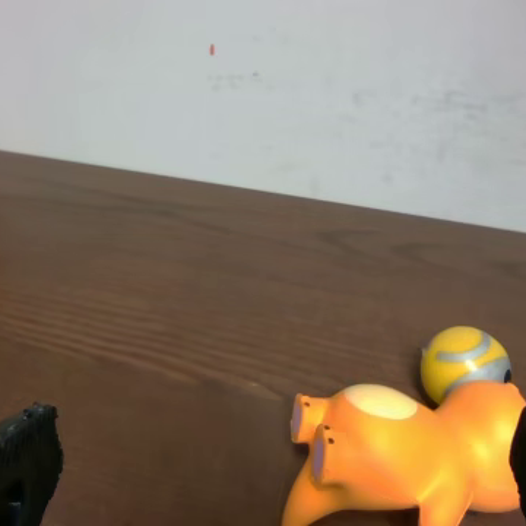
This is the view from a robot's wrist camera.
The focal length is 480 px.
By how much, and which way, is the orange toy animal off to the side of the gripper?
2 inches to the right
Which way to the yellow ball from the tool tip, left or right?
right
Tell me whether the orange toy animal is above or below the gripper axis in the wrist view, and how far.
4 inches down
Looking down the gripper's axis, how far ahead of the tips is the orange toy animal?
approximately 3 inches
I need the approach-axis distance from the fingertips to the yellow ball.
approximately 7 inches
